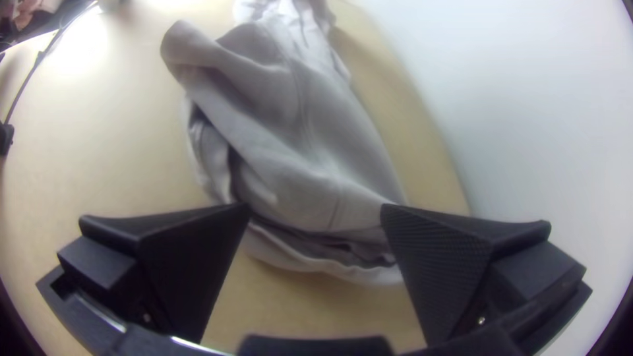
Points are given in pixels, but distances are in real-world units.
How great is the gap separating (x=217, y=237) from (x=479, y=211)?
624mm

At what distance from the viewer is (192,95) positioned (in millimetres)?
117

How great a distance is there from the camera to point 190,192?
0.172m

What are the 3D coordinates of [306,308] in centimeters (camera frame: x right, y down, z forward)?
(-0.9, 13.6, 16.1)

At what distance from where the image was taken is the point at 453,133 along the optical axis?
572 millimetres

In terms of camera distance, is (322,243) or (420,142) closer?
(322,243)

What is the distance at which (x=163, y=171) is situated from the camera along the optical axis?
6.64 inches

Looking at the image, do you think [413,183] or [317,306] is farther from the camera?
[413,183]

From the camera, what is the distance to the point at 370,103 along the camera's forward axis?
0.348m

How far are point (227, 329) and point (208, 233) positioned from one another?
5.05 inches

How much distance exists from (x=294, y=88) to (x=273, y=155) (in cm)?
5.6

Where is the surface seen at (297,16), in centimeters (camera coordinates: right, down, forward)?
(-3.1, -20.9, 30.5)

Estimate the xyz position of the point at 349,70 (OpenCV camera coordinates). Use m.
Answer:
(0.056, -0.141, 0.374)

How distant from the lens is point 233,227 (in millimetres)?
90

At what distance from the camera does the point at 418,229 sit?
0.073 m

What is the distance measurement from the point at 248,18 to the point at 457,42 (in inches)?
24.43

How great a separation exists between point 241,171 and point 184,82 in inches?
2.56

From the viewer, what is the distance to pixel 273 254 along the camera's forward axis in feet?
0.486

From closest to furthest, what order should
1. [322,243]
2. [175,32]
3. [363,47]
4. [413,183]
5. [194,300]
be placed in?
[194,300], [175,32], [322,243], [413,183], [363,47]

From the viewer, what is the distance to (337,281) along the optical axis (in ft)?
0.606

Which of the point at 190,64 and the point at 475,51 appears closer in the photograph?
the point at 190,64

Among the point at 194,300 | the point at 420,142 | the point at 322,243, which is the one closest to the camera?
the point at 194,300

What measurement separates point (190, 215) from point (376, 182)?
5.63 inches
